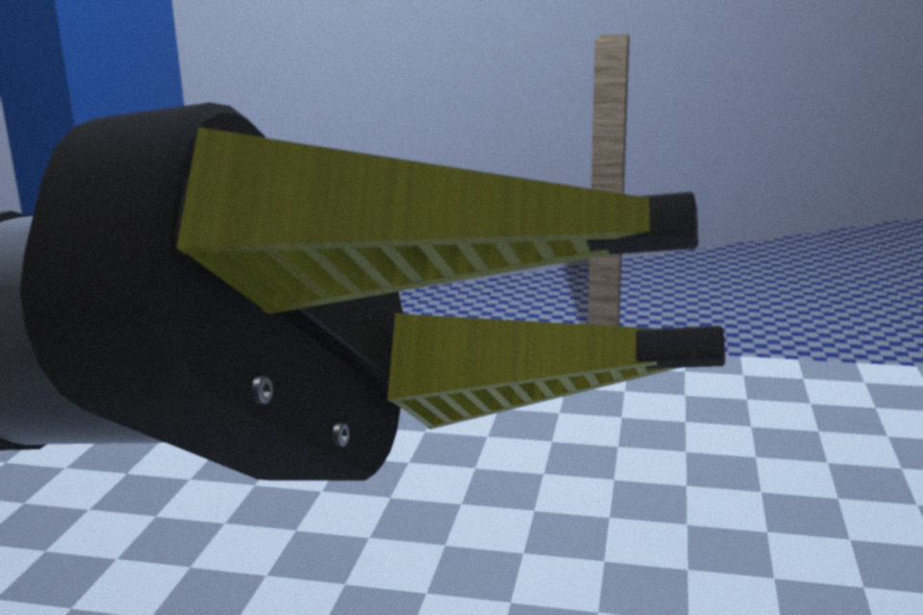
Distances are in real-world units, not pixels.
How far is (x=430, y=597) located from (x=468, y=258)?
231 mm

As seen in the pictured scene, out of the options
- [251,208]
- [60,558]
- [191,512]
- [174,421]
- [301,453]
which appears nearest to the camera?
[251,208]

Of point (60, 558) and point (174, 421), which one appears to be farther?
point (60, 558)

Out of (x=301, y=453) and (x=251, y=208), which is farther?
(x=301, y=453)

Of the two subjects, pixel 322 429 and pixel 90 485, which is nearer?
pixel 322 429

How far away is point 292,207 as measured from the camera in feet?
0.48

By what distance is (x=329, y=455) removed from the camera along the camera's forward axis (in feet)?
0.67

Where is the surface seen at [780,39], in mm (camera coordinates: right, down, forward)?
(1092, -917, 3346)

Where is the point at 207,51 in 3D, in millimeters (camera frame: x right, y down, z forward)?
(-703, -709, 2701)

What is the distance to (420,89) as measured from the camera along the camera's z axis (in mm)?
2951

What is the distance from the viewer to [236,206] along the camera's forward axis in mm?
147

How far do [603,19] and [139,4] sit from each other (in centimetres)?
175.9

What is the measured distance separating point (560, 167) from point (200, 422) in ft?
10.13

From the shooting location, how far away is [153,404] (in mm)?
164

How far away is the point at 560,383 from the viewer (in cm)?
22.1

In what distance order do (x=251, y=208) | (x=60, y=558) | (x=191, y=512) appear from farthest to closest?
(x=191, y=512) → (x=60, y=558) → (x=251, y=208)

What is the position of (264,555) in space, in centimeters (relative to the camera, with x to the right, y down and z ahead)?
(-7.7, 9.7, 38.0)

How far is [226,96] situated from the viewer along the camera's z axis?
2757 mm

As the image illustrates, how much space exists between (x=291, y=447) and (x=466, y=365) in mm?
45

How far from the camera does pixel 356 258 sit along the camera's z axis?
151mm

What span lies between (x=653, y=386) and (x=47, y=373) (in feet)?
1.30

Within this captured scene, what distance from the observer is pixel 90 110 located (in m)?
1.57

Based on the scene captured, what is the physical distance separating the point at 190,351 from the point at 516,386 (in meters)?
0.08
